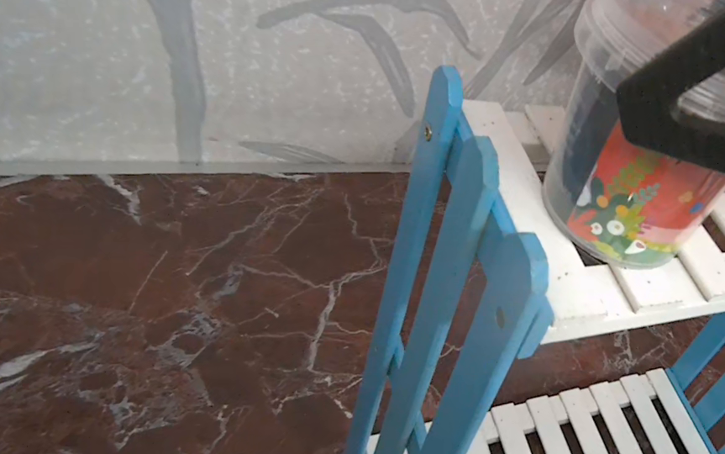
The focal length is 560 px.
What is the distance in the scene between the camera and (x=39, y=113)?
56.7cm

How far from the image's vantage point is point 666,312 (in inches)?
6.59

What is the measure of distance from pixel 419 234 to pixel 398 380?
70 mm

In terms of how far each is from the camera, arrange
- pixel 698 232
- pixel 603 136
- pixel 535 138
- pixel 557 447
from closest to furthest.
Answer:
pixel 603 136 → pixel 698 232 → pixel 535 138 → pixel 557 447

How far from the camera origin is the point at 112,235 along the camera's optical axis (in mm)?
526

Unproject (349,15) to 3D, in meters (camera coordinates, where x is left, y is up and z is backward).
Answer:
(0.006, 0.182, -0.548)

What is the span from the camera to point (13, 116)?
0.567 meters

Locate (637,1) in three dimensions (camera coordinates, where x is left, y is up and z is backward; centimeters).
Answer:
(-8.0, 6.3, -15.2)

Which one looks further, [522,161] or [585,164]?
[522,161]

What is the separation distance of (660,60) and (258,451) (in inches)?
14.47

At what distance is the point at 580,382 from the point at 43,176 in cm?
47.3

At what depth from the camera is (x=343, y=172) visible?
61.2 cm

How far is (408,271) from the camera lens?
10.03 inches

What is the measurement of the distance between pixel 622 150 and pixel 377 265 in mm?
395

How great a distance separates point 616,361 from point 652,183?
39.5 cm

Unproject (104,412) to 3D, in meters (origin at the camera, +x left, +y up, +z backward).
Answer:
(0.153, -0.111, -0.427)

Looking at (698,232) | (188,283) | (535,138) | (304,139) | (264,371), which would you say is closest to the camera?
(698,232)

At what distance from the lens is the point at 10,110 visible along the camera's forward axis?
56.3 cm

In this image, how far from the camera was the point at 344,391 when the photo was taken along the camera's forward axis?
1.467ft

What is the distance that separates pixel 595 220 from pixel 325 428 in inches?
12.23

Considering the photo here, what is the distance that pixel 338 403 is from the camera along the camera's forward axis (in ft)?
1.447

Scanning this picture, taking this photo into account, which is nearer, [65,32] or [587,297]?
[587,297]

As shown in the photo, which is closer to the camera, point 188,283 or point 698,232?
point 698,232
